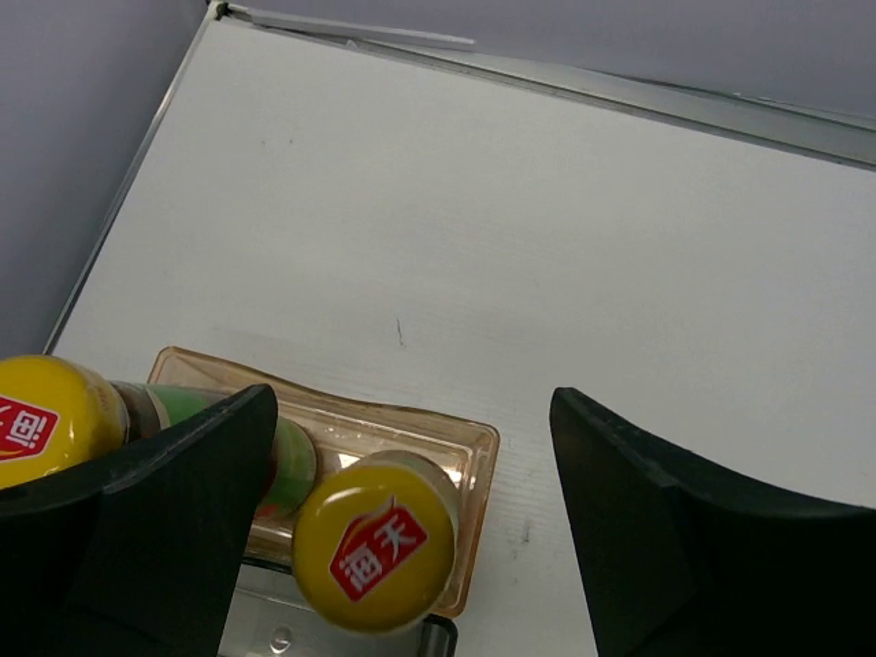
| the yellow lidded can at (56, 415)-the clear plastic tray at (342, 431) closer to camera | The yellow lidded can. |
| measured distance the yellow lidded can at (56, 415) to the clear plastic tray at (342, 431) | 157 mm. |
